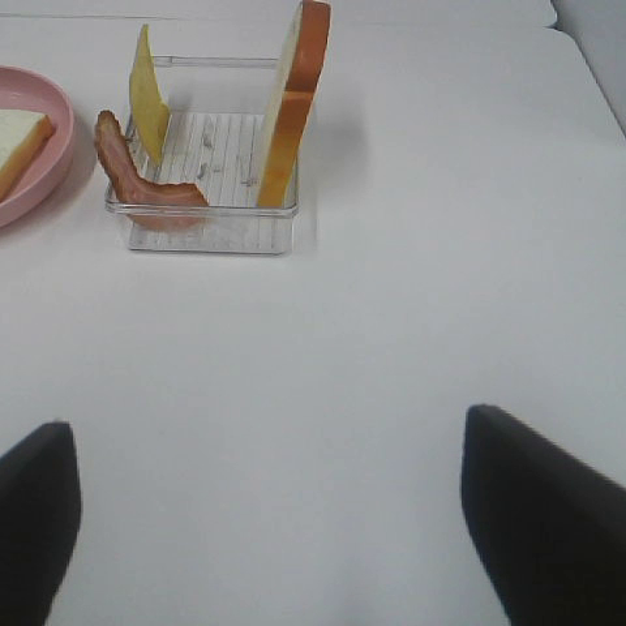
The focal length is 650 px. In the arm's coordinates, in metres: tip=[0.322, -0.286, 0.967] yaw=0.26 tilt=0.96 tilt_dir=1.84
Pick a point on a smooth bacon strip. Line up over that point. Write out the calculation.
Smooth bacon strip: pixel (132, 188)
Spot straight below the gripper: below the image
Gap right in the image ~ -0.083 m
Gap up in the image ~ 0.268 m
Image right, in the arm's axes = (cos(yaw), sin(yaw)) = (cos(0.26), sin(0.26)) = (0.966, 0.257)
Image up, in the arm's axes = (-sin(yaw), cos(yaw)) = (-0.257, 0.966)
Move = gap right * image right + gap up * image up = -0.083 * (0.966, 0.257) + 0.268 * (-0.257, 0.966) = (-0.149, 0.238) m
Target = tip + move = (0.322, -0.286) + (-0.149, 0.238) = (0.173, -0.048) m
Length of the move = sqrt((-0.149)**2 + 0.238**2) = 0.281 m
Lined up to begin with (within 0.02 m)? 0.281 >= 0.02, so no
